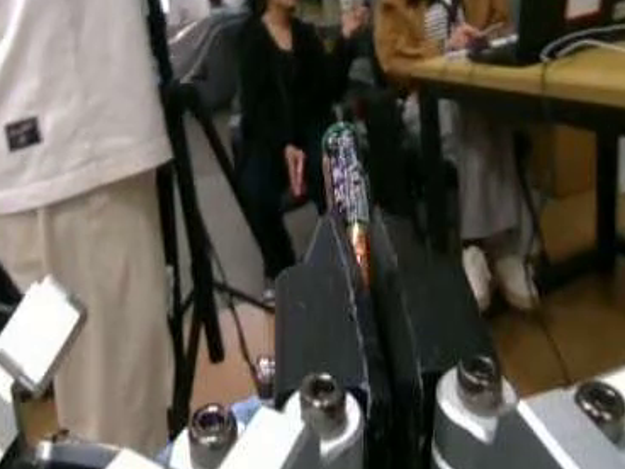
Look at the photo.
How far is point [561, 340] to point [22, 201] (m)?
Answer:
1.654
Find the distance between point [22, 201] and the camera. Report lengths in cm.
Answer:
78.3
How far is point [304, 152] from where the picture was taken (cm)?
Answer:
231.3
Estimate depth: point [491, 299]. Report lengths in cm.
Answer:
196.9
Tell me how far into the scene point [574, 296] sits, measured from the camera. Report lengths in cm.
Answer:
202.6
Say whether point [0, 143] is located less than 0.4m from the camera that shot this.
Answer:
No.
